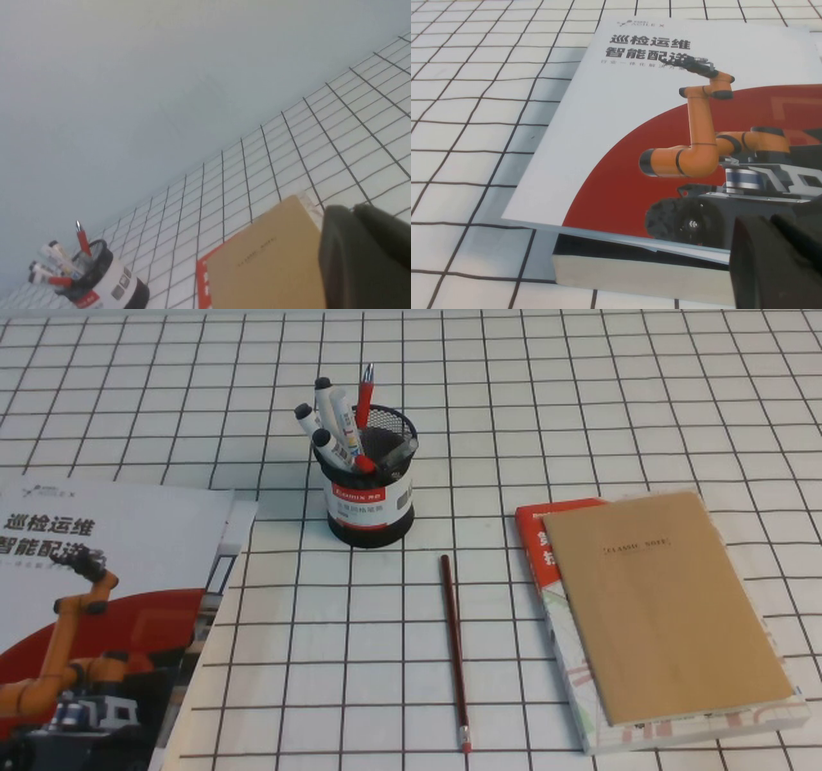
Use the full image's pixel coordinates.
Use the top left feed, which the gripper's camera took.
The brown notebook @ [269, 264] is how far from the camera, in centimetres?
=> 41 centimetres
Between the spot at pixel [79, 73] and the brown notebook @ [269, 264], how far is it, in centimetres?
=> 54 centimetres
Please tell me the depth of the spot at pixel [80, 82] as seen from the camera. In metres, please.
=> 0.77 metres
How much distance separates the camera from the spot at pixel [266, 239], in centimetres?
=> 45 centimetres
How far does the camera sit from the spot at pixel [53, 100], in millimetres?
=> 786 millimetres
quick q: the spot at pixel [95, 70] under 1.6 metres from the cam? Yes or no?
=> Yes
